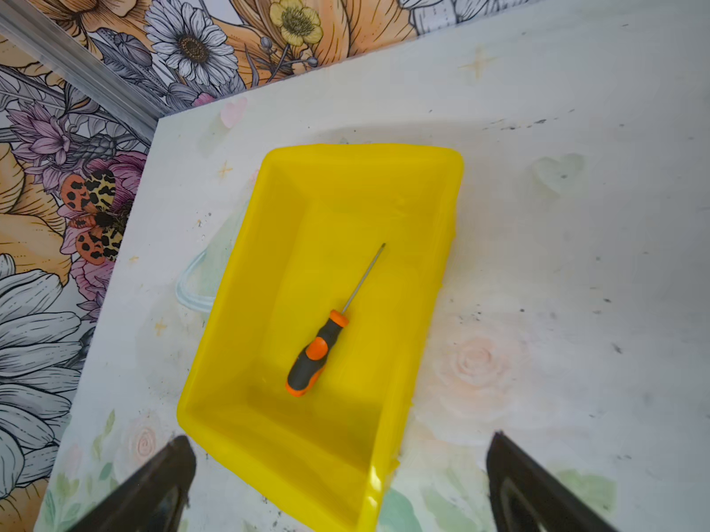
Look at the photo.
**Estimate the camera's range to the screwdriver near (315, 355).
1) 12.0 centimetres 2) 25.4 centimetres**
2

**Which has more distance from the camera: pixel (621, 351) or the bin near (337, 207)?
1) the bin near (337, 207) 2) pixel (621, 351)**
1

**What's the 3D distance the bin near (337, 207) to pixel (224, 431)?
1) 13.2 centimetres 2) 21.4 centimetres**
2

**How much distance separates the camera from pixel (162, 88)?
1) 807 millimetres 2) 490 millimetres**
2

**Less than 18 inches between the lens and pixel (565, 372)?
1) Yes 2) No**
1

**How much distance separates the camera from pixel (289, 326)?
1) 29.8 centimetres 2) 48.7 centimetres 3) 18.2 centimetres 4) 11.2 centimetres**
1

